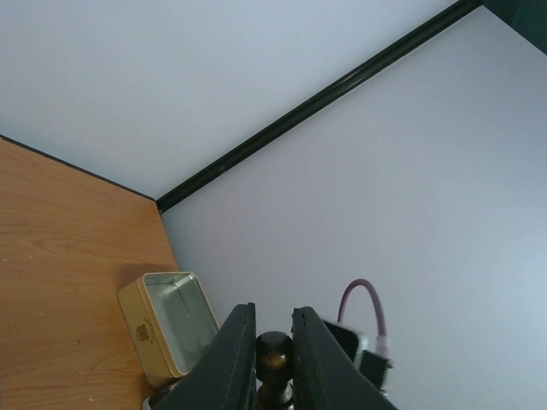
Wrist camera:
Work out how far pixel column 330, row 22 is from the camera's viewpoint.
672 millimetres
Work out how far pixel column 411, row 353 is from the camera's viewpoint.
649 millimetres
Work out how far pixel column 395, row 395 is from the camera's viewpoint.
638 millimetres
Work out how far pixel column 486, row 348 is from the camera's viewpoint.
609 millimetres
